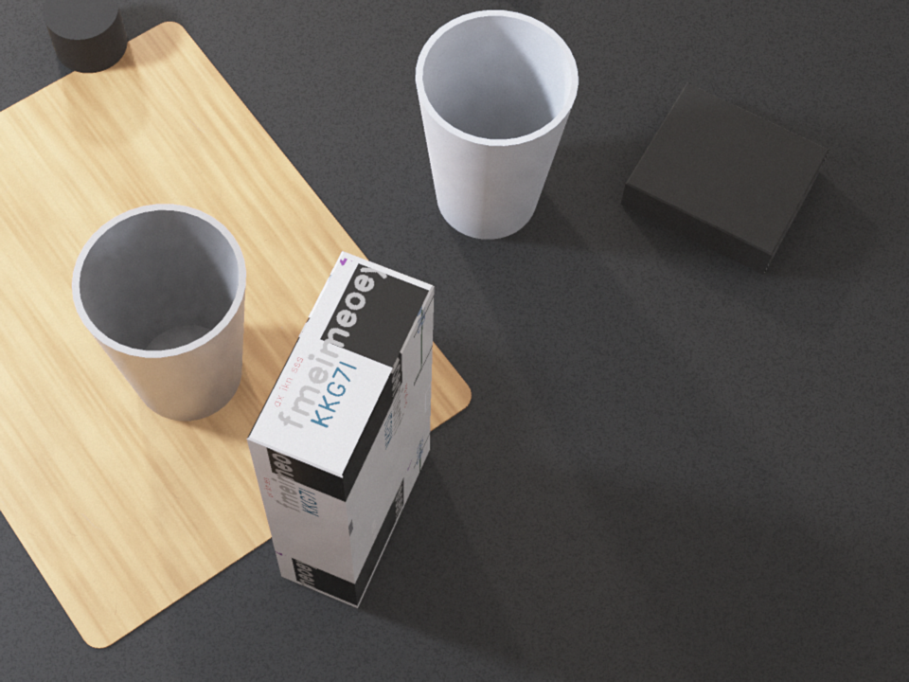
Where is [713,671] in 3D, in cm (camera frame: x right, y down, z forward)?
(11.6, 14.7, 70.7)

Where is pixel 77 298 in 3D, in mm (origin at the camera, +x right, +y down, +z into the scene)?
(-160, -18, 670)

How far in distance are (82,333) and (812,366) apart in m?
0.36

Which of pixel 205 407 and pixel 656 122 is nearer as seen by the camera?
pixel 205 407

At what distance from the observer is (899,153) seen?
0.83 meters

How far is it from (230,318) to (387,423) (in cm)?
9.9

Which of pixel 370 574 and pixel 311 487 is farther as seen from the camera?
pixel 370 574

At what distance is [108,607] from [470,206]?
25.2 centimetres

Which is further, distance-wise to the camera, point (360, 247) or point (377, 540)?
point (360, 247)

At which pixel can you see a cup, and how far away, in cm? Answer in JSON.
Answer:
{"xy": [167, 304], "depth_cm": 75.0}

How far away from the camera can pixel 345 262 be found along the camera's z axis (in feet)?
1.96

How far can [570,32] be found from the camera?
854 mm

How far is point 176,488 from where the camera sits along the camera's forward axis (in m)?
0.74

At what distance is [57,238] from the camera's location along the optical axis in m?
0.79

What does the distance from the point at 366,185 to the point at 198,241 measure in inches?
5.15

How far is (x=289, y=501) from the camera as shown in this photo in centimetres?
61.3

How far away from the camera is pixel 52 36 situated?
2.673ft

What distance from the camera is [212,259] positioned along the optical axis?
2.333 feet
